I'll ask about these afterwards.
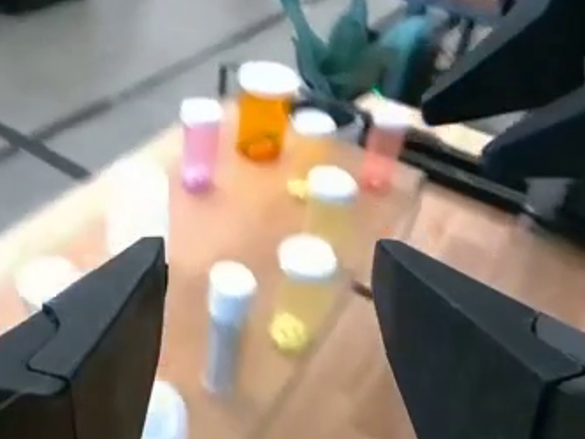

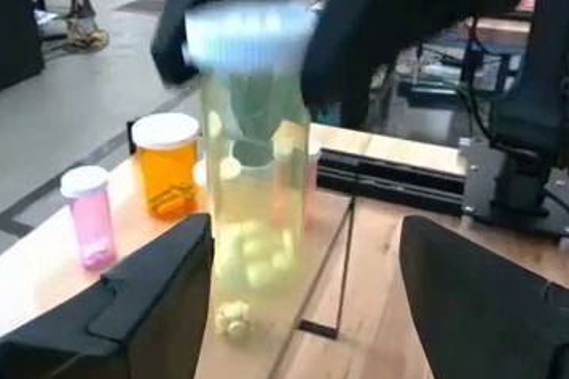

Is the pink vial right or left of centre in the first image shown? Left.
